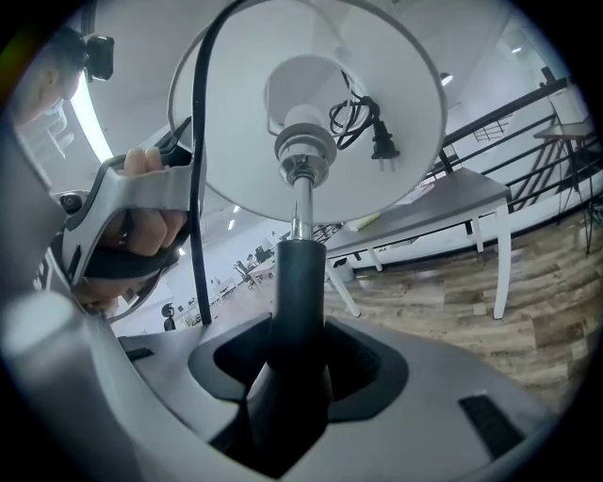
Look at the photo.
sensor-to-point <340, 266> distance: 192 centimeters
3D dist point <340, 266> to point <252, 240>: 396 centimeters
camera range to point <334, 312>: 149 centimeters
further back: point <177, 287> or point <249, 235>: point <249, 235>
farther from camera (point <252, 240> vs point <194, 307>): point <252, 240>
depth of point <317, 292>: 9 centimeters
